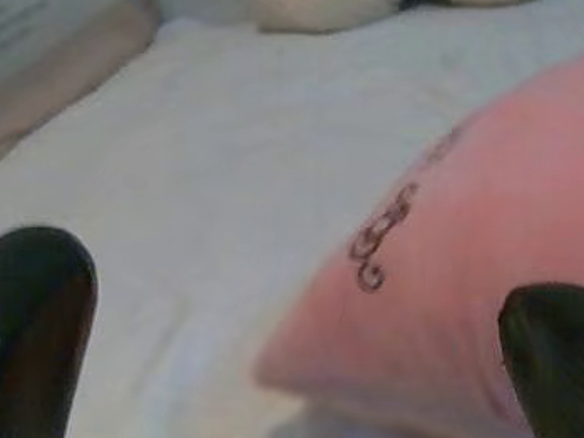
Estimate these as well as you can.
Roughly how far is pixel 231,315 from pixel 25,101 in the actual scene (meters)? About 0.569 meters.
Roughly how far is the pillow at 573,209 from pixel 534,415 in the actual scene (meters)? About 0.177 meters.
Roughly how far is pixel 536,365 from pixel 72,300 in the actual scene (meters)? About 0.064 meters.
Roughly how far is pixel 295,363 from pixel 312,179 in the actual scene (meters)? About 0.332 meters.
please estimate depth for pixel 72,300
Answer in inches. About 3.5 inches.
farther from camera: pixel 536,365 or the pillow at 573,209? The pillow at 573,209.
